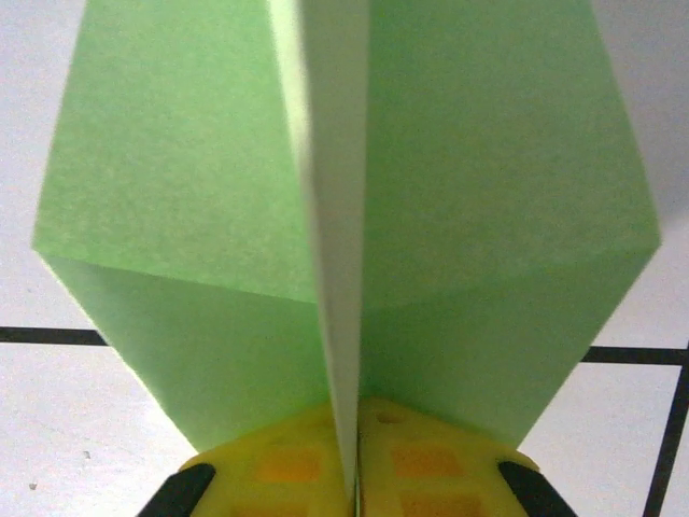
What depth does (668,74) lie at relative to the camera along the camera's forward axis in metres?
0.076

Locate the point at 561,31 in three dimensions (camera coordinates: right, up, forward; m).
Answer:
(0.036, 0.039, 0.070)

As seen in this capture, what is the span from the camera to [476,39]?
70 millimetres

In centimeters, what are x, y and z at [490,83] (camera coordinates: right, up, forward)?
(2.4, 3.0, 7.1)

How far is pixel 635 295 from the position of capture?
3.45 inches

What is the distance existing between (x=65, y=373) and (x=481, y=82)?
10.9 centimetres

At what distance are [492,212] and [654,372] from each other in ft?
0.185

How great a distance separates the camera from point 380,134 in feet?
0.233

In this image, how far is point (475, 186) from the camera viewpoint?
0.240ft

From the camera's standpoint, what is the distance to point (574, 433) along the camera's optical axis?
0.098 metres

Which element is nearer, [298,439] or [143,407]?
[298,439]

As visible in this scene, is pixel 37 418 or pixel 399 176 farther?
pixel 37 418

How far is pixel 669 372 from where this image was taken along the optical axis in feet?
0.303

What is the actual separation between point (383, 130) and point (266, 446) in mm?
56

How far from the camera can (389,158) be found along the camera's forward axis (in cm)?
7.2

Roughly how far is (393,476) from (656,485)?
0.267 ft

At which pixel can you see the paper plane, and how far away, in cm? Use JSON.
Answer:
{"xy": [484, 215], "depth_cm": 7.4}
